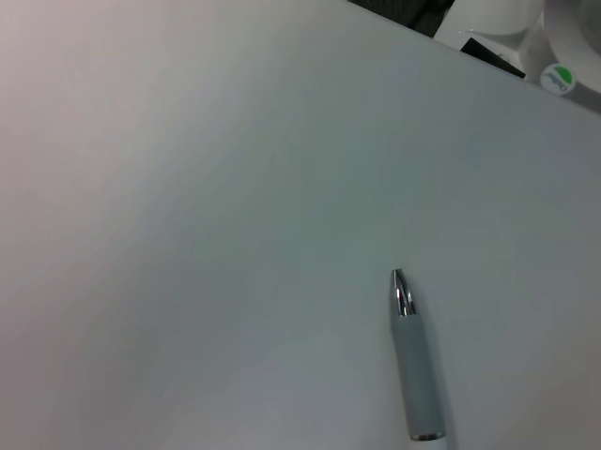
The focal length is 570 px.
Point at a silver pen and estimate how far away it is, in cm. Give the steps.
Position in the image: (413, 360)
Opposite edges: (397, 363), (430, 358)
Apparent size = √((430 - 397)² + (363 - 358)²) = 33 px
True size ≈ 1.1 cm
Depth = focal length × true size / apparent size = 570 × 1.1 / 33 = 19.0 cm
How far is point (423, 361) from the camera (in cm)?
19.6
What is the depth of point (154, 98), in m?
0.23
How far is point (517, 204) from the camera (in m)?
0.20
